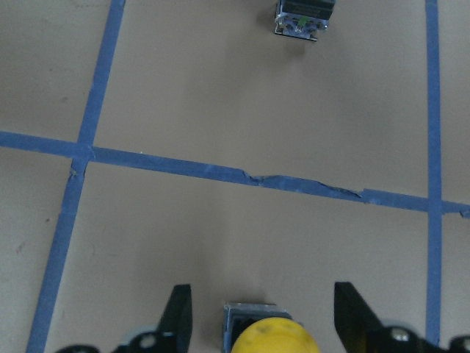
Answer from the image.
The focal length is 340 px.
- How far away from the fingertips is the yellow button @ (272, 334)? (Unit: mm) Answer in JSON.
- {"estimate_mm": 29}
